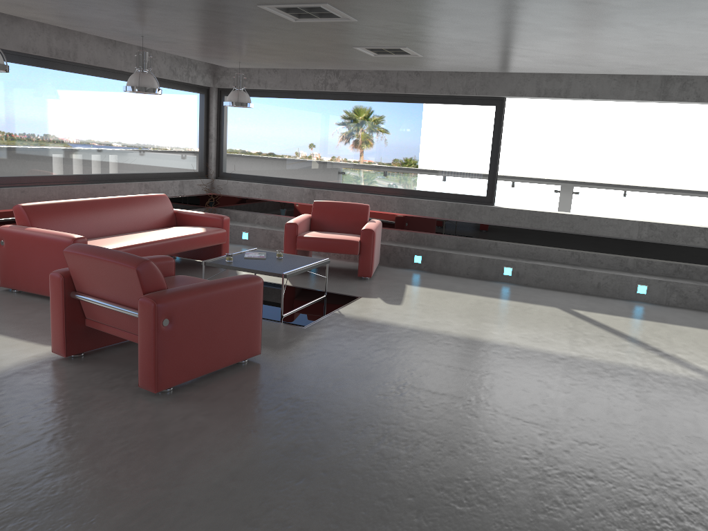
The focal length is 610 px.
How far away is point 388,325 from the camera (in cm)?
594

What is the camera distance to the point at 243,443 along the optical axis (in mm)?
3464

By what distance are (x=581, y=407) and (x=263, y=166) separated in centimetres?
711

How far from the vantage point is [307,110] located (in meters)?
9.66

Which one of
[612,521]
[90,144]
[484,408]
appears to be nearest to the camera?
[612,521]

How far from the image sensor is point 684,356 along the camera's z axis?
219 inches

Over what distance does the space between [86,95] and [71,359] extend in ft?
15.1

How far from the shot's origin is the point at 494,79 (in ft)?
27.3

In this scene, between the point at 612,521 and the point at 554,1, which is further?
the point at 554,1

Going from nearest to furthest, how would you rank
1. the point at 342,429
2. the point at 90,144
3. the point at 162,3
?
the point at 342,429 → the point at 162,3 → the point at 90,144

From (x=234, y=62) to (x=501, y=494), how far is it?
663 centimetres

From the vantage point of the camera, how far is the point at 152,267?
3989 mm

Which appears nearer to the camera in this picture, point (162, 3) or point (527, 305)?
point (162, 3)

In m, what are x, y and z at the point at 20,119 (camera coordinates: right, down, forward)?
(-3.83, -1.68, 7.05)

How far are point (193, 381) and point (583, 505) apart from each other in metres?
2.61

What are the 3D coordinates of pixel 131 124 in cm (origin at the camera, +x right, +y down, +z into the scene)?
(-314, -200, 866)

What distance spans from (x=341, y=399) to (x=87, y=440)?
5.19ft

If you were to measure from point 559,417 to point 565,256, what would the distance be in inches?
182

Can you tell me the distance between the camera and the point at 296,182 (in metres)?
9.87

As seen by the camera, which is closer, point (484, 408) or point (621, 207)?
point (484, 408)

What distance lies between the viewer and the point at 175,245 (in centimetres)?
703

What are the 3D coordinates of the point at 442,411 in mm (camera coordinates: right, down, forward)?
(585, 966, 4069)

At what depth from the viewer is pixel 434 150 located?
8.98 metres
